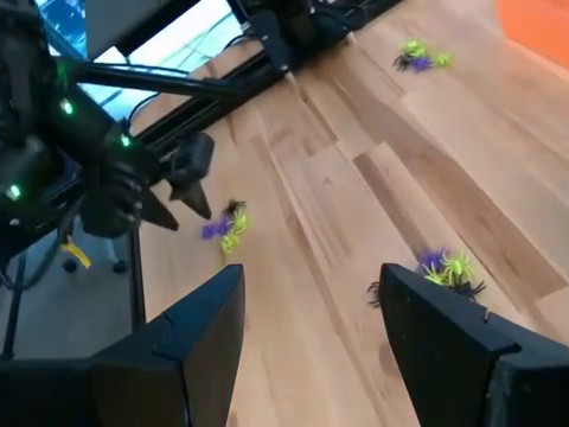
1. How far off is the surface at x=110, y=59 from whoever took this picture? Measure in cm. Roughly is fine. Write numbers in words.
ninety centimetres
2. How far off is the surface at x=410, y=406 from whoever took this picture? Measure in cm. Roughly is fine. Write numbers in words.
thirty-one centimetres
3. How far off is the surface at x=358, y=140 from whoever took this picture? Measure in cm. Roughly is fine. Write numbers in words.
forty-seven centimetres
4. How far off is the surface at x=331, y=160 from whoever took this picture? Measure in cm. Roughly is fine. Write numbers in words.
forty-eight centimetres
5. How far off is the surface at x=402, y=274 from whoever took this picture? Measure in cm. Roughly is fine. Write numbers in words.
ten centimetres
